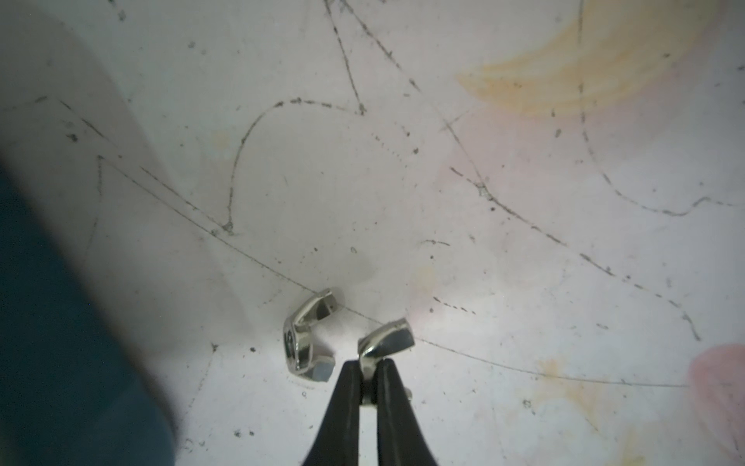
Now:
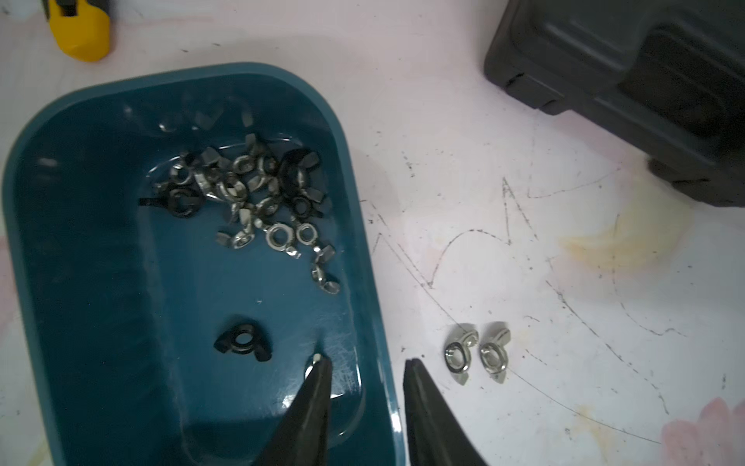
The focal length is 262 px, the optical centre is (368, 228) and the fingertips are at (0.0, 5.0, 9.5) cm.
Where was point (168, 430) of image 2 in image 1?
out of view
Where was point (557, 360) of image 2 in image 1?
[494, 302]
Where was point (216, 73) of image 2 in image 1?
out of view
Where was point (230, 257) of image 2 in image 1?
out of view
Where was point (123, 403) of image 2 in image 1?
out of view
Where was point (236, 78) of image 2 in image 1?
out of view
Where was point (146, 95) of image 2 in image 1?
out of view
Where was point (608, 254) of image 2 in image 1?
[570, 85]
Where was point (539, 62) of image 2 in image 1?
out of view
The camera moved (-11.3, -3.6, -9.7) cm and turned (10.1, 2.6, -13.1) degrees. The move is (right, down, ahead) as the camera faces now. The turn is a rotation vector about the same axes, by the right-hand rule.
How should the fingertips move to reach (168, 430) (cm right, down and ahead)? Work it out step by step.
Same point in image 1: out of view, so can't triangulate
Depth by eye ≈ 18.0 cm
Right of the camera ≈ -13.8 cm
Down from the camera ≈ 13.1 cm
From the fingertips = (right, down, depth) - fingertips = (-13.8, 13.1, 18.0) - (0.0, 5.0, 9.5) = (-13.8, 8.1, 8.5) cm
Between the fingers? no
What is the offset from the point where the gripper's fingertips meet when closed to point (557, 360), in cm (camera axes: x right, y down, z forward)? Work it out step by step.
Same point in image 1: (494, 302)
Lens distortion: small
Without the rotation = (494, 302) rotated by (-10.1, -2.6, 13.1) degrees = (462, 380)
Parallax in x = 462 - 557 = -95 px
Pixels from centre = 462 - 368 = 94 px
Depth = (focal length * move right - pixels from centre * move ahead) / parallax = (262 * (-11.3) - 94 * (-9.7)) / (-95) = (-2960.6 - (-911.8)) / (-95) = -2048.8 / (-95) = 21.6 cm
Right of the camera ≈ 15.7 cm
Down from the camera ≈ 10.3 cm
From the fingertips = (right, down, depth) - fingertips = (15.7, 10.3, 21.6) - (0.0, 5.0, 9.5) = (15.7, 5.3, 12.1) cm
Between the fingers? no
